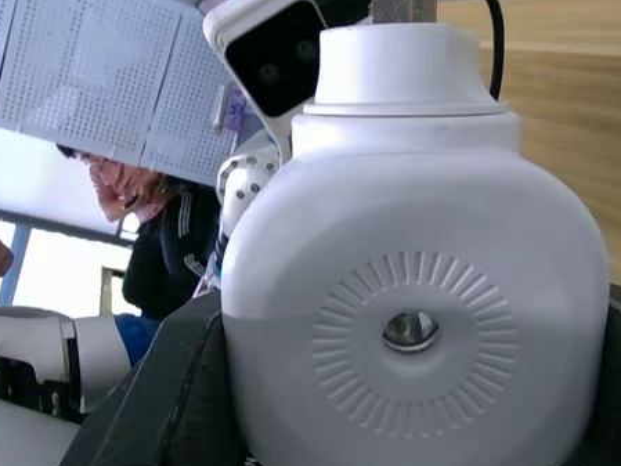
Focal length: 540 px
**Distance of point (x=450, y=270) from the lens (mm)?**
74

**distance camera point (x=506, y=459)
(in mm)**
79

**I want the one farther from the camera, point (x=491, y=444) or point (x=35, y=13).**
point (x=35, y=13)

